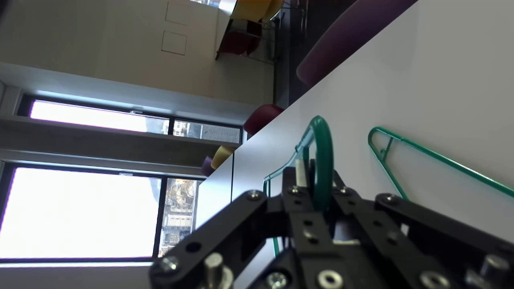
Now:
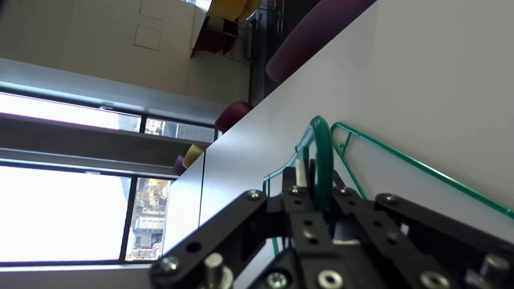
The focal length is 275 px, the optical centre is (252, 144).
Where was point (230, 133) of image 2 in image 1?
[259, 135]
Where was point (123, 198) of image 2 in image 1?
[152, 197]
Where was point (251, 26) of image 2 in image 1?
[274, 26]
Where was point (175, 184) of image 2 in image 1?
[204, 184]
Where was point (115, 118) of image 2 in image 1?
[143, 121]
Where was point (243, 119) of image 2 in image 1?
[272, 122]
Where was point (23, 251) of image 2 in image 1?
[65, 248]
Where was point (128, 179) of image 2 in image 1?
[158, 179]
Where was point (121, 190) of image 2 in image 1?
[150, 189]
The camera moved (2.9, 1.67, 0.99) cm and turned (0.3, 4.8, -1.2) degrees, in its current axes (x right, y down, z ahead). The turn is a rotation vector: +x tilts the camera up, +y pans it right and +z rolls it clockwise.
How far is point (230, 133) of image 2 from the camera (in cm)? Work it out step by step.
Same point in image 1: (259, 135)
Lens distortion: small
Without the rotation = (259, 135) rotated by (-0.3, -4.8, 1.2) degrees = (236, 136)
Shift in x = 236 − 230 = 6 px, too small to triangulate
Depth by eye ≈ 127.8 cm
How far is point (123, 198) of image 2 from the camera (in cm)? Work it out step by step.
Same point in image 1: (152, 197)
Lens distortion: small
Without the rotation = (152, 197) rotated by (-0.3, -4.8, 1.2) degrees = (124, 198)
Shift in x = 124 − 123 = 1 px, too small to triangulate
Depth by eye ≈ 336.5 cm
